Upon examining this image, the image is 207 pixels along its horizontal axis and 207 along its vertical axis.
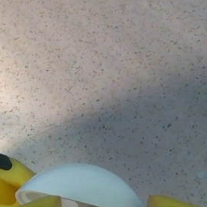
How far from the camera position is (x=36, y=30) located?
45.0cm

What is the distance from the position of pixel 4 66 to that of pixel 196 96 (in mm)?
279

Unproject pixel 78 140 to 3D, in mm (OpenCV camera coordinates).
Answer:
(-30, 45, 361)

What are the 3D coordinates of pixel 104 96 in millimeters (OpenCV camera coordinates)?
(2, -10, 377)

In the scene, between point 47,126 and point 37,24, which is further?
point 37,24

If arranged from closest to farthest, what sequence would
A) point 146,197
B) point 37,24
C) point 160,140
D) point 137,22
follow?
point 146,197, point 160,140, point 137,22, point 37,24

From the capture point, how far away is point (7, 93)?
1.362 feet

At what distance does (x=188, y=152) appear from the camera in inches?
12.75

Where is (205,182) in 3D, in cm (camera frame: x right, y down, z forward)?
(10.7, 8.2, 30.8)

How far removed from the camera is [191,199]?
0.304 metres

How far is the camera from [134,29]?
16.04 inches

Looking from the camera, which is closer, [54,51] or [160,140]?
[160,140]

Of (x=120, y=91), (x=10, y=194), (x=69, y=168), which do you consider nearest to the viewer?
(x=69, y=168)

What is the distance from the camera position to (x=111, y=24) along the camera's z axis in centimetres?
42.0

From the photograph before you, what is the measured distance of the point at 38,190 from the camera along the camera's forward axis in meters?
0.094

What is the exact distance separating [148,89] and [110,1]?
160 mm

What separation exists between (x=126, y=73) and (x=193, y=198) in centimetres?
17.1

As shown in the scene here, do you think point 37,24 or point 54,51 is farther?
point 37,24

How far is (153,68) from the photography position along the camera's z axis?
0.376m

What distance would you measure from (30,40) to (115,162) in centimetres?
23.3

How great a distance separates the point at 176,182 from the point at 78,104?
0.153 meters

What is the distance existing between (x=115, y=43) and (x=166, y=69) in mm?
83

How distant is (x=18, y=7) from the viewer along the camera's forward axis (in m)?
0.481
